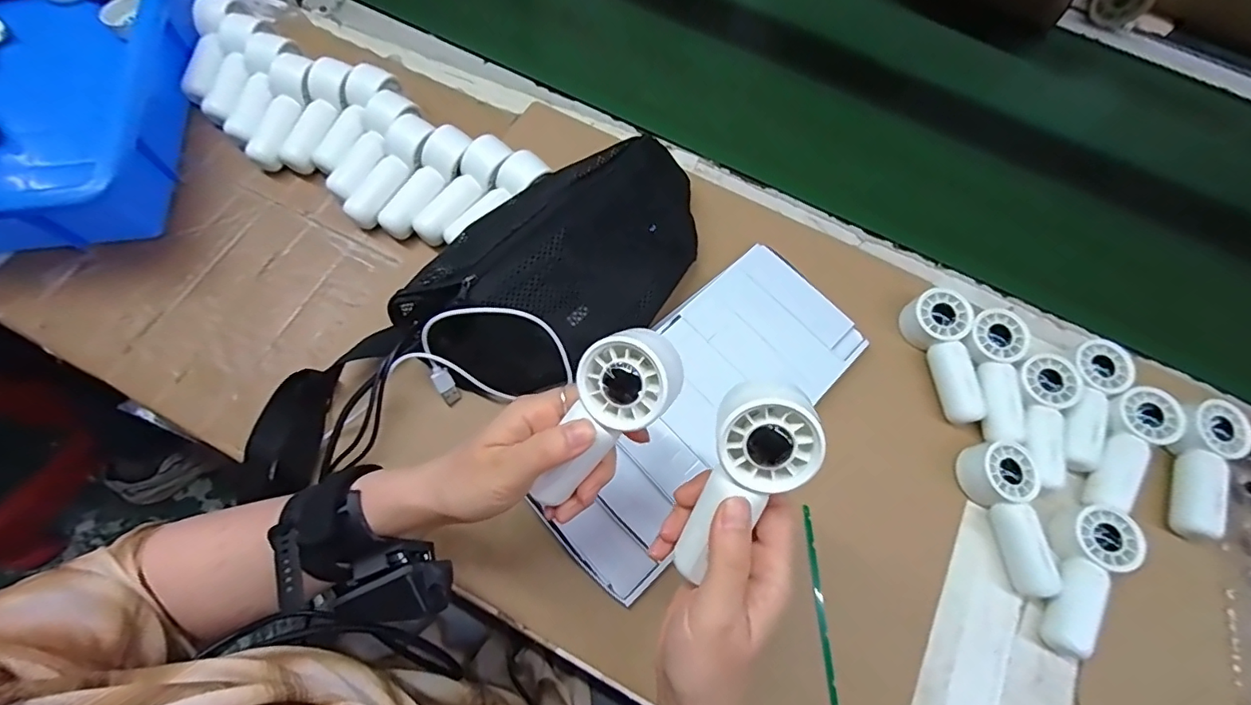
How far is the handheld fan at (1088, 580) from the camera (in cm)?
39.4
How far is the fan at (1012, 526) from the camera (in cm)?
40.6
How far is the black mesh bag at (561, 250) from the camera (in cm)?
42.4
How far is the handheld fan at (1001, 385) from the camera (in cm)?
44.2
